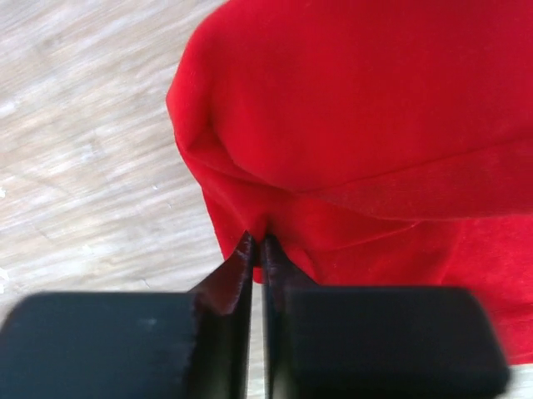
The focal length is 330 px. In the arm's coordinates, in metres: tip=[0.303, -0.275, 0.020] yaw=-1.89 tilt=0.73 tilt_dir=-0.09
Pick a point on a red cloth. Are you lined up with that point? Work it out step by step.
Red cloth: at (360, 130)
Where the gripper would land if it went straight down: (262, 237)
Offset right in the picture: about 0.043 m
Offset up in the picture: about 0.050 m
Picture right, in the arm's axes = (cos(yaw), sin(yaw)) = (cos(-1.89), sin(-1.89)) = (-0.314, -0.949)
Picture up, in the arm's axes = (-sin(yaw), cos(yaw)) = (0.949, -0.314)
Move = offset right * picture right + offset up * picture up = 0.043 * (-0.314, -0.949) + 0.050 * (0.949, -0.314) = (0.034, -0.057) m
New position = tip + move = (0.303, -0.275) + (0.034, -0.057) = (0.337, -0.332) m
Distance to move = sqrt(0.034^2 + (-0.057)^2) = 0.066 m
Lined up (within 0.02 m)? 0.066 >= 0.02, so no
